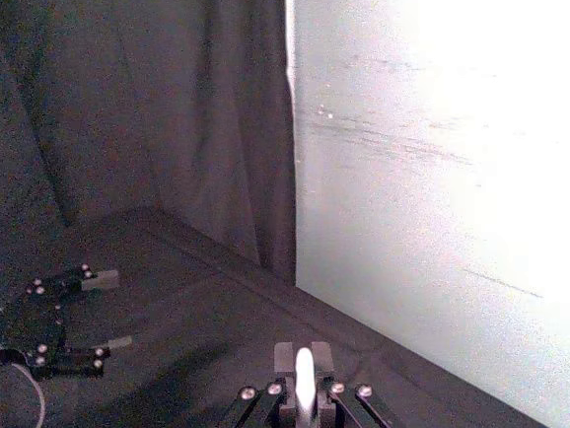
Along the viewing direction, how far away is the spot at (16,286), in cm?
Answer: 58.6 cm
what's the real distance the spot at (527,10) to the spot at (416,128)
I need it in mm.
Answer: 225 mm
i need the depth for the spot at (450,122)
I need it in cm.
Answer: 64.0 cm
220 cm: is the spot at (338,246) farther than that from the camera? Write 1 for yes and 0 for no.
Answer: 0
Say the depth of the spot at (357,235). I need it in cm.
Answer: 85.3 cm
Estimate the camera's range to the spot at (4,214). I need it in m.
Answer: 0.680 m
